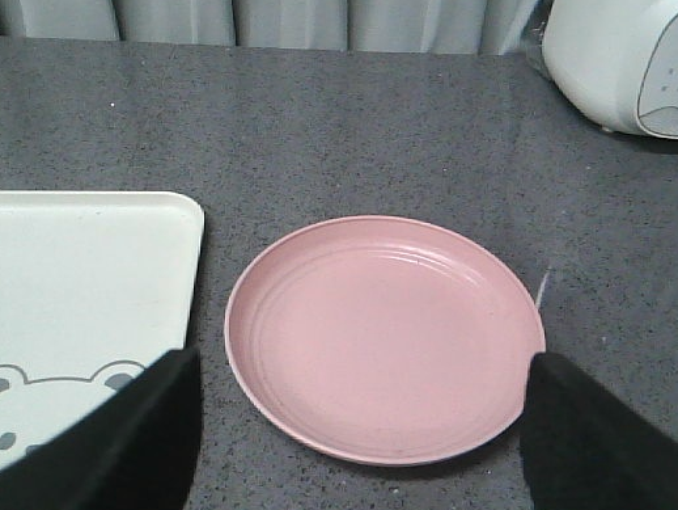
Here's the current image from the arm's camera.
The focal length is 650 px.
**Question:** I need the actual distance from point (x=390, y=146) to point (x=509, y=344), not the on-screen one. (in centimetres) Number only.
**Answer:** 26

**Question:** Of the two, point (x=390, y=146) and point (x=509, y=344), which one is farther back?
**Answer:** point (x=390, y=146)

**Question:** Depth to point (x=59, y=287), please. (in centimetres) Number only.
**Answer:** 45

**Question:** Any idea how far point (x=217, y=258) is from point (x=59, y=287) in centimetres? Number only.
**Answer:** 11

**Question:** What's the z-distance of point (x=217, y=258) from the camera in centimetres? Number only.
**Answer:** 48

